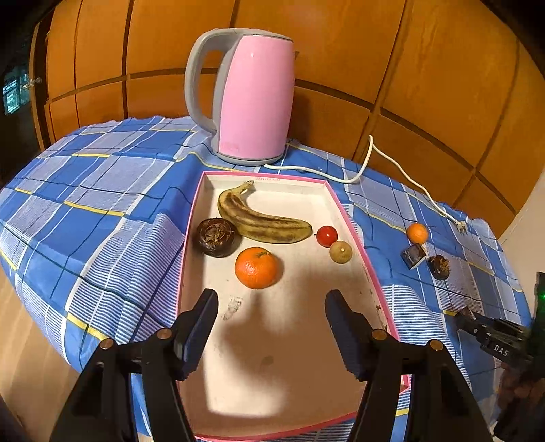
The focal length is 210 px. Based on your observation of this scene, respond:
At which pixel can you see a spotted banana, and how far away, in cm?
[262,221], 22.4 cm

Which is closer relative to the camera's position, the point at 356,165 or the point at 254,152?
the point at 254,152

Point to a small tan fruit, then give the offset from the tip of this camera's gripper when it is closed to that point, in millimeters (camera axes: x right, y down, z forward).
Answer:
[340,252], offset (77, -18, 91)

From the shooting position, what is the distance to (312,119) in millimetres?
444

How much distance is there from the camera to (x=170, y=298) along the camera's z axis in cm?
17.1

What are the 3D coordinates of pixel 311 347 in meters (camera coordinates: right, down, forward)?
(0.036, 0.098, 0.165)

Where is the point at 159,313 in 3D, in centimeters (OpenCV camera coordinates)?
(-9.6, 6.6, 15.3)

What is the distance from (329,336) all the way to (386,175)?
47.7cm

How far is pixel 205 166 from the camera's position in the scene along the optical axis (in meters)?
0.33

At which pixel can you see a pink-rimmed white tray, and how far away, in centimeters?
[187, 252], 18.5 centimeters

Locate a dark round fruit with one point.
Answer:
(215, 236)

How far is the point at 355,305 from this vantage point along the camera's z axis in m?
0.20

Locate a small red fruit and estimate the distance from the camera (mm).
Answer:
(327, 235), 237 mm

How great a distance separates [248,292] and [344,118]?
17.83 inches

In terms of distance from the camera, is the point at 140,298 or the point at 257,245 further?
the point at 257,245

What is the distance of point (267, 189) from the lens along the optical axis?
0.30 metres

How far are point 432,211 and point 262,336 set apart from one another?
514 mm

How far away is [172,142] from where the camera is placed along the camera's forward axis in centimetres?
37.7

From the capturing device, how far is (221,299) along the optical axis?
183 mm

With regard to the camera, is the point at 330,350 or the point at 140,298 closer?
the point at 140,298

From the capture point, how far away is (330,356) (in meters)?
0.16

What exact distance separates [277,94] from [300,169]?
5.49 inches

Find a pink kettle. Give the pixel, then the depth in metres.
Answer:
[252,99], 0.267 metres
